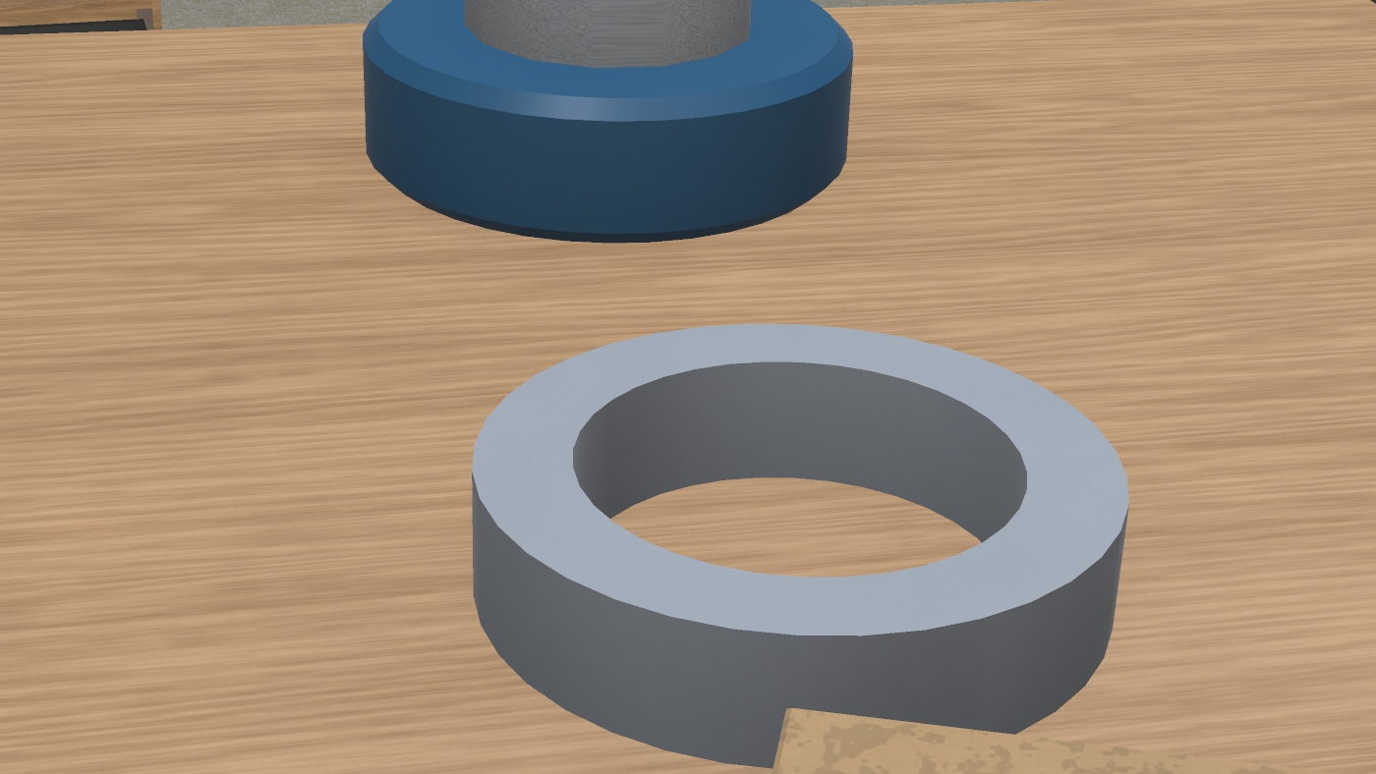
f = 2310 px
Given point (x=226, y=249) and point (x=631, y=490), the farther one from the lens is point (x=226, y=249).
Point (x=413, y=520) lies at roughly 0.41 meters from the camera.
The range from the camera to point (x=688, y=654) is 0.34 meters.
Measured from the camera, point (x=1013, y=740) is 0.30 meters away.
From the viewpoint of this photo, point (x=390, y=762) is 0.35 meters away.
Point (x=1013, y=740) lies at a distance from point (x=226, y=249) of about 0.27 meters.
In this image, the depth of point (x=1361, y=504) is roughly 0.43 meters.
